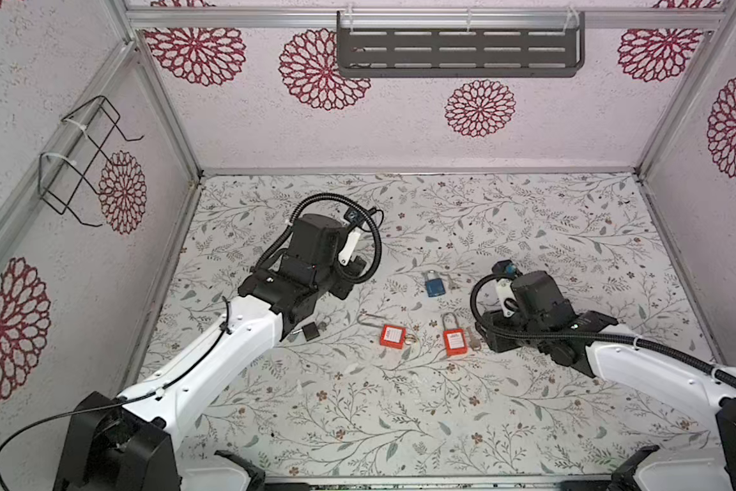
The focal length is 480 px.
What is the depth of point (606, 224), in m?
1.135
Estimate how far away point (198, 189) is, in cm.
123.3
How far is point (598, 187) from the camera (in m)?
1.213
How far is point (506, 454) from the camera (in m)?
0.815
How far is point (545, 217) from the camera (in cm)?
115.1
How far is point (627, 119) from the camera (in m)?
1.162
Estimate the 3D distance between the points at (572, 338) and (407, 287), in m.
0.443
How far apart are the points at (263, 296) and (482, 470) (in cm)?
50.2
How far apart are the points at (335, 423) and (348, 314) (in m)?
0.213
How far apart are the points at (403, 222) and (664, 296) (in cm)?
58.9
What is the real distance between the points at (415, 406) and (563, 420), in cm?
26.5
